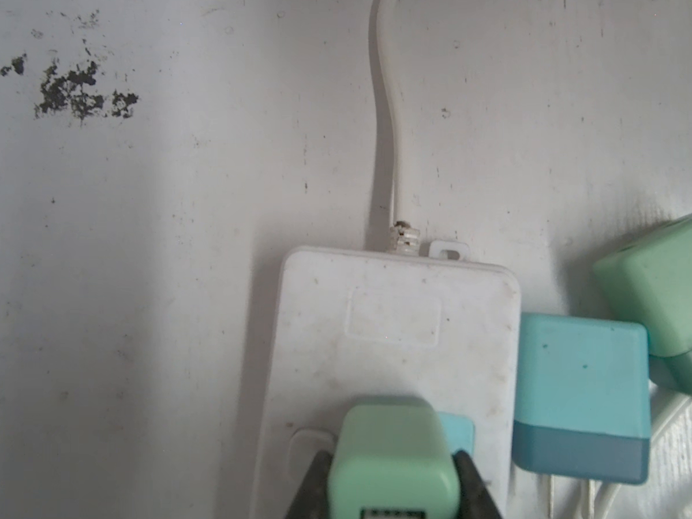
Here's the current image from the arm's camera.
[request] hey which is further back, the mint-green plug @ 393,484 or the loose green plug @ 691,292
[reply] Farther: the loose green plug
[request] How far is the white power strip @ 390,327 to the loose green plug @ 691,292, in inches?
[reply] Just about 4 in.
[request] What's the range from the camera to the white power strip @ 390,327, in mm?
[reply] 122 mm, roughly.
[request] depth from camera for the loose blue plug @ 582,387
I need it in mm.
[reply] The camera is 121 mm from the loose blue plug @ 582,387.
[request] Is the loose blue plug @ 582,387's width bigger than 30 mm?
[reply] Yes.
